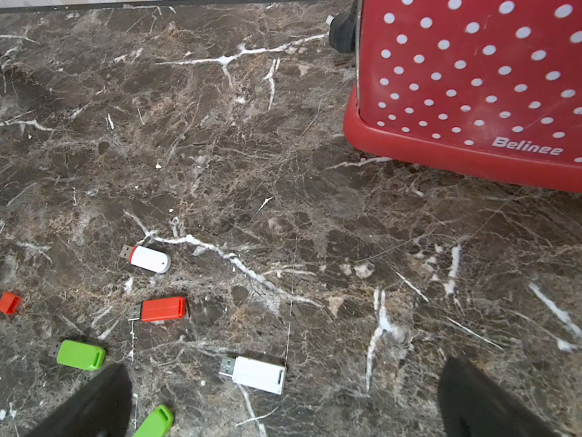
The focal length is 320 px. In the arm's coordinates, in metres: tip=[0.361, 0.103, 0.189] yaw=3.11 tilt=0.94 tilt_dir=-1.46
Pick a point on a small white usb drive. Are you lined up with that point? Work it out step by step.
Small white usb drive: at (255, 374)
Spot straight below the gripper: (331, 370)
Error right in the picture ≈ -0.059 m
Error up in the picture ≈ -0.003 m
Picture right, in the arm's axes = (cos(yaw), sin(yaw)) = (cos(3.11), sin(3.11)) = (-1.000, 0.032)
Picture up, in the arm's axes = (-sin(yaw), cos(yaw)) = (-0.032, -1.000)
Move = error right × picture right + error up × picture up = -0.059 × (-1.000, 0.032) + (-0.003) × (-0.032, -1.000) = (0.059, 0.001) m
Goal = tip + move = (0.361, 0.103) + (0.059, 0.001) = (0.420, 0.104) m
Distance to move = √(0.059² + 0.001²) = 0.059 m
Lined up (within 0.02 m)? 0.059 ≥ 0.02, so no
